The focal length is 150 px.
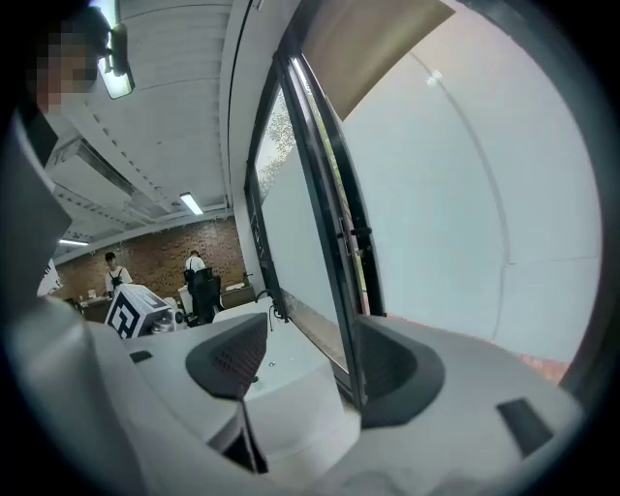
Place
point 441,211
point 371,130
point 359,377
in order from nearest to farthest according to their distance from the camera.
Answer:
point 441,211 → point 371,130 → point 359,377

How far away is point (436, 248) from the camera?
35.8 cm

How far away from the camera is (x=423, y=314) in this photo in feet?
1.366

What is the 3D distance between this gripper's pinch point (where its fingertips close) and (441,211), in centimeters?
45.7

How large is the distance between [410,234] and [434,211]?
0.359 ft

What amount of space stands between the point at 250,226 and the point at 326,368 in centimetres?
280.4

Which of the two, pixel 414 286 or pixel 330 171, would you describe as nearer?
pixel 414 286

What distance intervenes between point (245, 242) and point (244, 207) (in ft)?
2.399

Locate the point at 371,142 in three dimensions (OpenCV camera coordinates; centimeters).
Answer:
(22.2, -37.8, 45.2)

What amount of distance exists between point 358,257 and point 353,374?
0.649 metres

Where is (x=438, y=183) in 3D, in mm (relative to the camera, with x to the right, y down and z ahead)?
(354, -171, 311)

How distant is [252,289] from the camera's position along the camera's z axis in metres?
2.041

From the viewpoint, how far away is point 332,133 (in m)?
0.555

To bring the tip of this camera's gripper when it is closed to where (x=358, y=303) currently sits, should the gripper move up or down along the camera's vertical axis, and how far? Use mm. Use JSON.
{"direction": "down", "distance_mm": 211}

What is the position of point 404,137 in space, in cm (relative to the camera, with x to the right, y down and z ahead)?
(29.1, -33.8, 34.7)

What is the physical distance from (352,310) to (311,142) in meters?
0.786

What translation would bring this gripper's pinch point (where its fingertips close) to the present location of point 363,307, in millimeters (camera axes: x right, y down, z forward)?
(243, 231, 499)

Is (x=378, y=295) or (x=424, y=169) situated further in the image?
(x=378, y=295)

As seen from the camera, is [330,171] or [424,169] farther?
[330,171]

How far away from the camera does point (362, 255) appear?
60.2 centimetres

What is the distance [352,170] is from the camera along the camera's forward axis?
0.548 metres

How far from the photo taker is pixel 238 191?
2804 millimetres

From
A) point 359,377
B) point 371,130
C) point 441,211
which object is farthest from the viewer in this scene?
point 359,377

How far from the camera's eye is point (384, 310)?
560 mm

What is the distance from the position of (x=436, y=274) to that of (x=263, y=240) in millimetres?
1999

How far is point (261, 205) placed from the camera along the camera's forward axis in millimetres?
2017
